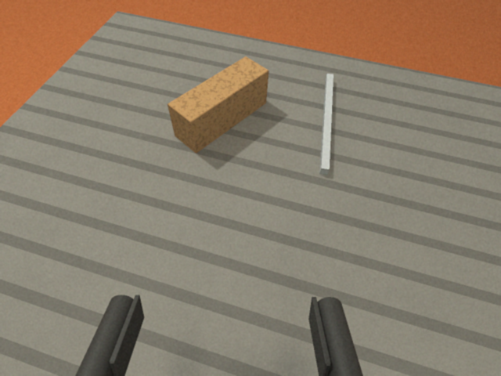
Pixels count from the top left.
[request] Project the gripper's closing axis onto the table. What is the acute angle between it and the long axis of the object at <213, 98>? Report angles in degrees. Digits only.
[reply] 47
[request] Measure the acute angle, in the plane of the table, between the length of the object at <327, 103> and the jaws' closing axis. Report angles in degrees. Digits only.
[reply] 81
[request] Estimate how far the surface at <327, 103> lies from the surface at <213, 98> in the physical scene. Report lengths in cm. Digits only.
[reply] 16
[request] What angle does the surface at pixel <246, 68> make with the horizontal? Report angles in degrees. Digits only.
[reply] 0
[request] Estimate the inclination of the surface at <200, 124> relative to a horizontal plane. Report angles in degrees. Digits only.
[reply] 90
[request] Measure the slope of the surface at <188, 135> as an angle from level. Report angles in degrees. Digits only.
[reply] 90
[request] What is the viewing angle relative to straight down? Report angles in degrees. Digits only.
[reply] 34
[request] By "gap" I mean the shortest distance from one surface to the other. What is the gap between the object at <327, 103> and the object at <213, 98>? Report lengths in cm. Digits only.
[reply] 8
